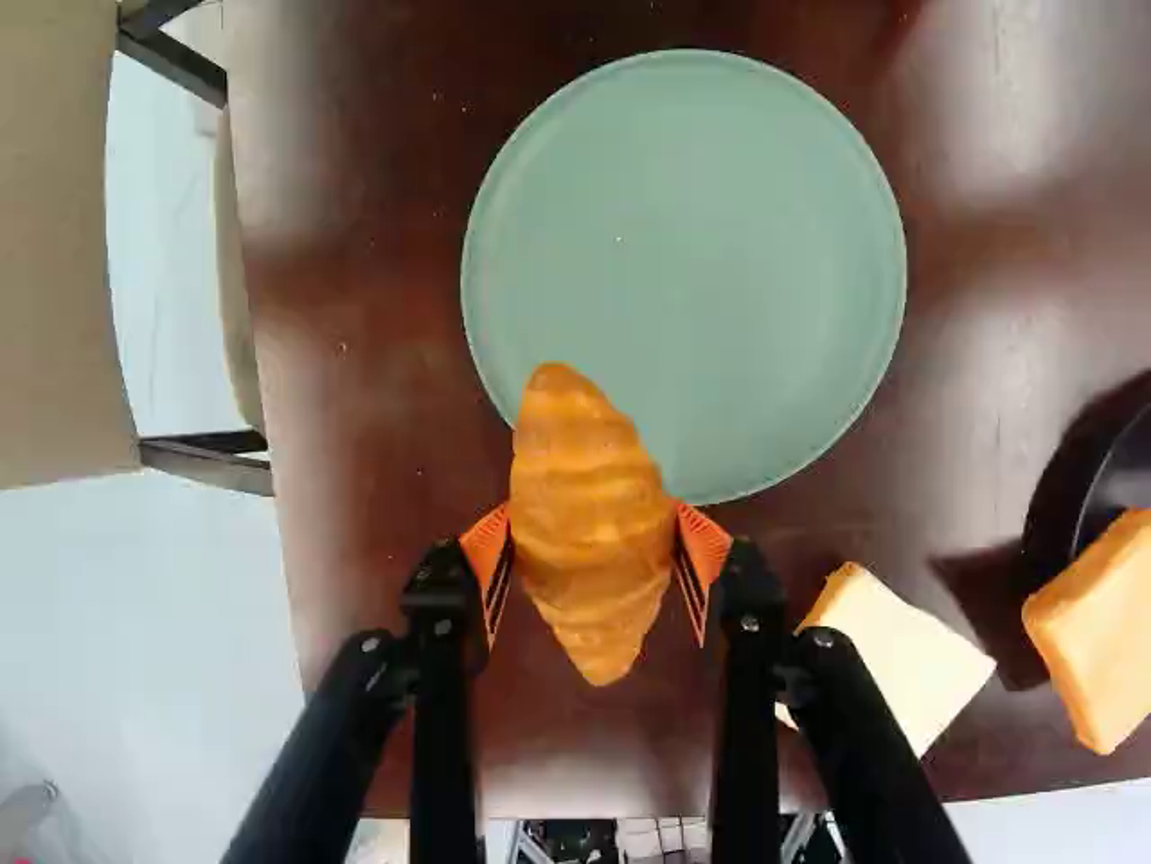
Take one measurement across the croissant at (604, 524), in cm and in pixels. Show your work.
True span ≈ 6.0 cm
Endpoints: (509, 524), (673, 524)
Apparent span = 673 - 509 = 164 px
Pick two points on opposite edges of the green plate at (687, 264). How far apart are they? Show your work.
True span ≈ 25.2 cm
Endpoints: (487, 176), (890, 355)
Apparent span = √((890 - 487)² + (355 - 176)²) = 441 px
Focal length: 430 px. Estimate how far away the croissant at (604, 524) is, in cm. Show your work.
Distance from the camera = focal length × true span / apparent span = 430 × 6.0 / 164 = 15.7 cm
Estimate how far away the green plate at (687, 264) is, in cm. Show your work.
Distance from the camera = focal length × true span / apparent span = 430 × 25.2 / 441 = 24.6 cm
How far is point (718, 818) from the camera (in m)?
0.080
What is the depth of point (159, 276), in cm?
101.3
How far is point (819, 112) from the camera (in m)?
0.230
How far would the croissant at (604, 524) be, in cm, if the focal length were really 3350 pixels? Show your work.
Distance from the camera = focal length × true span / apparent span = 3350 × 6.0 / 164 = 122.6 cm
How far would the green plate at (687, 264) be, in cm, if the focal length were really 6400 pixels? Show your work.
Distance from the camera = focal length × true span / apparent span = 6400 × 25.2 / 441 = 365.7 cm
